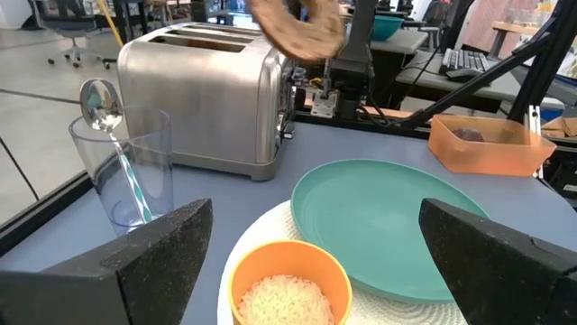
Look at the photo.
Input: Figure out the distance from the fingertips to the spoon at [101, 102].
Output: Approximately 0.265 m
